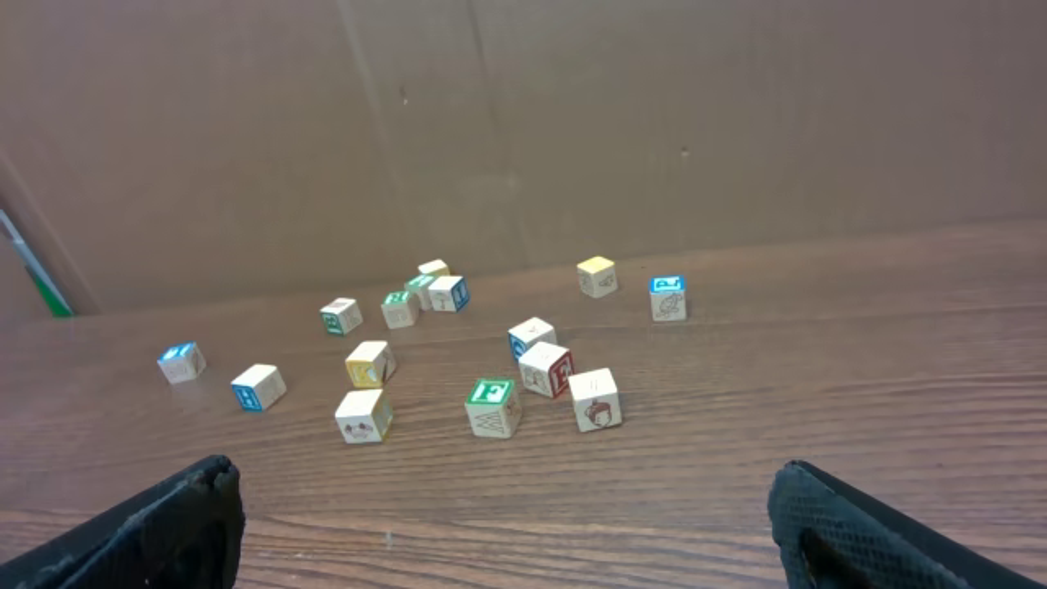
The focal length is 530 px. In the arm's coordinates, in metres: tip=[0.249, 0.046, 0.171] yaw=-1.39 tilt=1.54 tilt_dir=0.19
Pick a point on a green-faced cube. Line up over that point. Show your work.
Green-faced cube: at (493, 403)
Going straight down, the gripper lands: below the image
Error right in the image ≈ -0.053 m
Error up in the image ≈ 0.232 m
Image right, in the arm's axes = (cos(yaw), sin(yaw)) = (cos(-1.39), sin(-1.39)) = (0.180, -0.984)
Image up, in the arm's axes = (-sin(yaw), cos(yaw)) = (0.984, 0.180)
Move = error right · image right + error up · image up = -0.053 · (0.180, -0.984) + 0.232 · (0.984, 0.180) = (0.219, 0.094) m
Target = tip + move = (0.249, 0.046) + (0.219, 0.094) = (0.468, 0.140) m
Distance to move = √(0.219² + 0.094²) = 0.238 m
Lined up before moving (within 0.02 m)? 0.238 ≥ 0.02, so no
